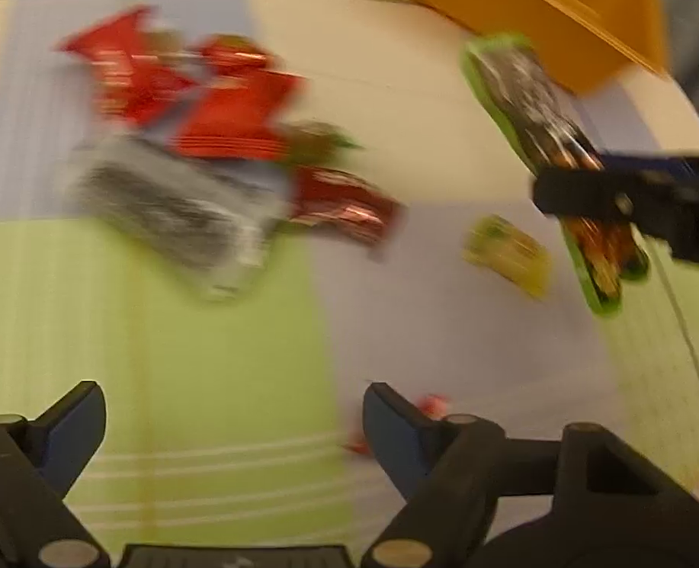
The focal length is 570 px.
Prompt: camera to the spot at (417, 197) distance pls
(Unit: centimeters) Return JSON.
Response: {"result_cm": 27.7}

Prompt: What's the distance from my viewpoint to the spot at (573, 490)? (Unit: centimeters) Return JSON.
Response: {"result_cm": 7.7}

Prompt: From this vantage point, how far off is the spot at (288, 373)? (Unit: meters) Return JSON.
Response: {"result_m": 0.214}

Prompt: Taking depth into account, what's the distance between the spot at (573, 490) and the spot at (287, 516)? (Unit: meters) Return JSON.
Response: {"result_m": 0.134}

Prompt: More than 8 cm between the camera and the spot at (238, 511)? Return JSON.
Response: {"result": true}

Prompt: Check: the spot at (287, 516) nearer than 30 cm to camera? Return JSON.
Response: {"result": true}

